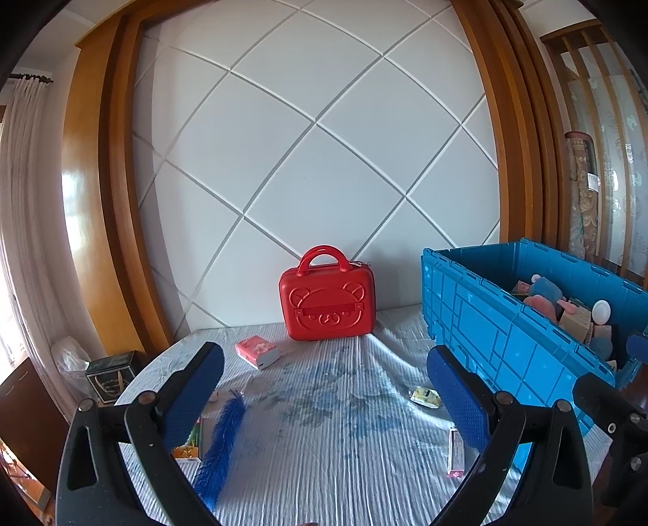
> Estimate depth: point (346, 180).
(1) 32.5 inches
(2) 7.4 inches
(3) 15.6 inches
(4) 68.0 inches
1
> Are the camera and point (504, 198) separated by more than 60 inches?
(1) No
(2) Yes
1
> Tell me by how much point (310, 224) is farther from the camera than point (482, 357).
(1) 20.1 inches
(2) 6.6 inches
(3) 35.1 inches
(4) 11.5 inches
1
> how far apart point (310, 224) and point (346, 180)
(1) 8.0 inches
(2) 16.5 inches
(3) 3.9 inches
1
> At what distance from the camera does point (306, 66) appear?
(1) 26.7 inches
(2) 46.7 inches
1
